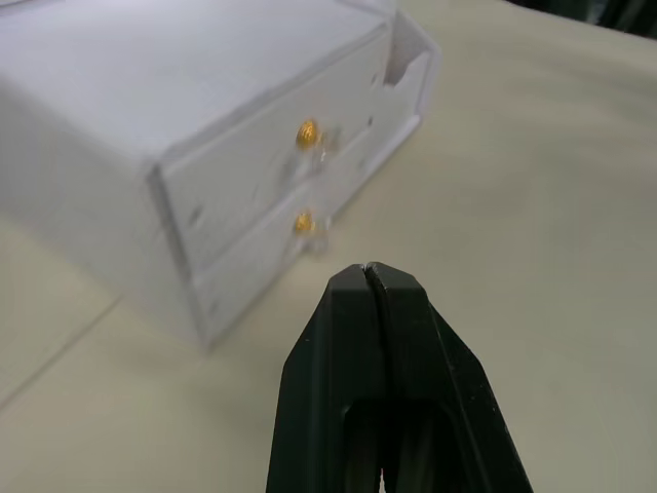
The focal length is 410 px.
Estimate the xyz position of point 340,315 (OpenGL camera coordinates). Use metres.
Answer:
(0.002, -0.013, -0.070)

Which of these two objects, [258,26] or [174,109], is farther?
[258,26]

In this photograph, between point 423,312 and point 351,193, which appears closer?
point 423,312

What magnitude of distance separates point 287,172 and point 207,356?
10.3cm

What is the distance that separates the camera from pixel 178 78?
0.534 feet

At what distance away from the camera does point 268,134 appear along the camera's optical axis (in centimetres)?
16.6

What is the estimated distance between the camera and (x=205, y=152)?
13.9 cm

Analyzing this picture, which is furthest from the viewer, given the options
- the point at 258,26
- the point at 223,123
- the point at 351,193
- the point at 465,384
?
the point at 351,193

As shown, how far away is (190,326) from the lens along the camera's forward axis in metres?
0.187

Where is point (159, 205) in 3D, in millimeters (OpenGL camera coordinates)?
(-56, 12, -134)

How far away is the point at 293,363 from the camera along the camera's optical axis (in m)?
0.068

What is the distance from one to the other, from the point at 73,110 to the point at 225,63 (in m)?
0.063

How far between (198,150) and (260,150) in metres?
0.034

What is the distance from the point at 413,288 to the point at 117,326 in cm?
19.6

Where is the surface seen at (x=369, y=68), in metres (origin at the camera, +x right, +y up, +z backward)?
(0.022, 0.094, -0.216)

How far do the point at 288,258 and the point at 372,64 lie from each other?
4.59 inches

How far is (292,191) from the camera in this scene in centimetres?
19.8

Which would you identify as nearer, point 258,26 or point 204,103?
point 204,103

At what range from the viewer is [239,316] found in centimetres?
21.7

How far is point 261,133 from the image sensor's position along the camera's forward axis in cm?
16.1

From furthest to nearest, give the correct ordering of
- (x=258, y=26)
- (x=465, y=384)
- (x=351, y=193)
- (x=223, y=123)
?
(x=351, y=193)
(x=258, y=26)
(x=223, y=123)
(x=465, y=384)

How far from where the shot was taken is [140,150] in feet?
0.418

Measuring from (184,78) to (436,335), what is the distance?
0.147 m
